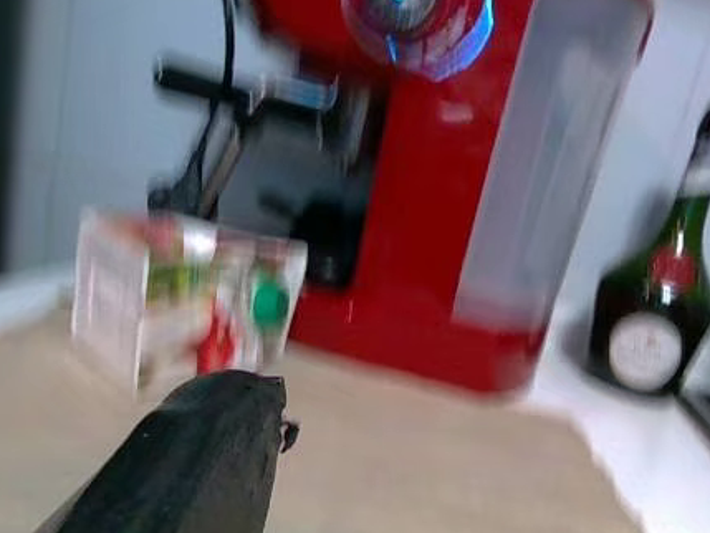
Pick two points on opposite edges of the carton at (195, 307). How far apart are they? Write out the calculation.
Actual span ≈ 11.1 cm
Edges: (74, 296), (291, 316)
Span in pixels = sqrt((291 - 74)^2 + (316 - 296)^2) = 218 px
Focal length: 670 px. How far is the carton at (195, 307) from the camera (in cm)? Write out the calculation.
Distance from the camera = focal length * actual span / span in pixels = 670 * 11.1 / 218 = 34.1 cm
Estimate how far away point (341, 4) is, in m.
0.385
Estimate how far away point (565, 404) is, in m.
0.492
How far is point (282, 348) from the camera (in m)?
0.409
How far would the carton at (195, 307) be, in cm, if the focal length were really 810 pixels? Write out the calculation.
Distance from the camera = focal length * actual span / span in pixels = 810 * 11.1 / 218 = 41.2 cm
